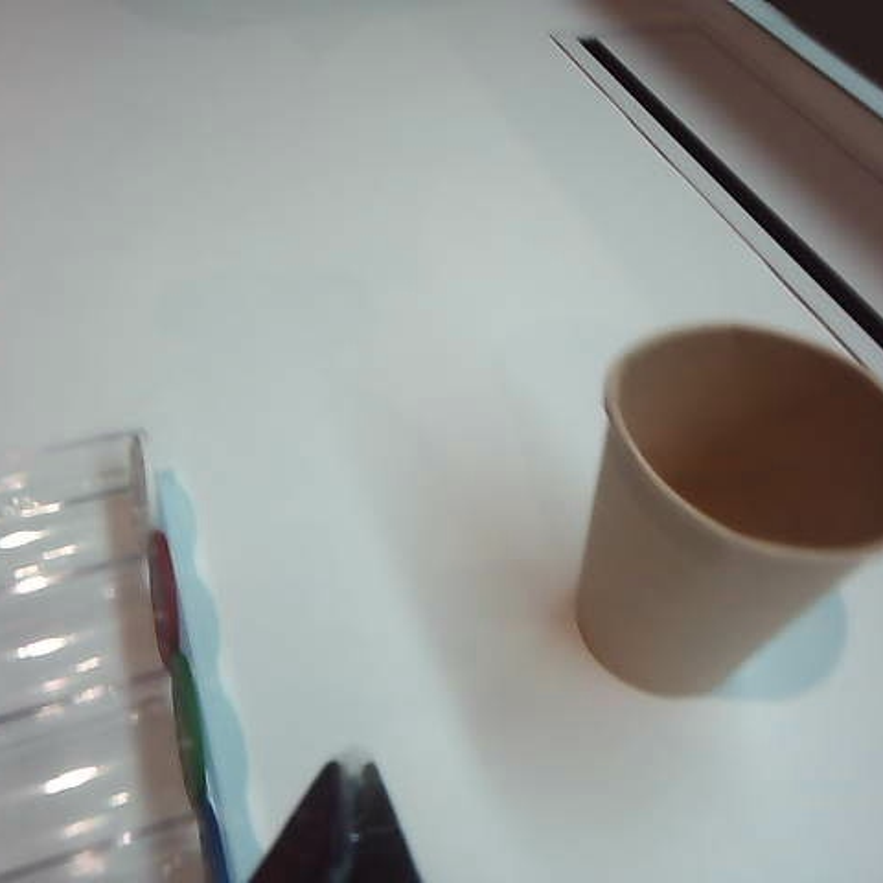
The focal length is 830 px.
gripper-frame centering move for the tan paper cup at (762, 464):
right: 4 inches, down: 2 inches
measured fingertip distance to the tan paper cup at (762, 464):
7 inches
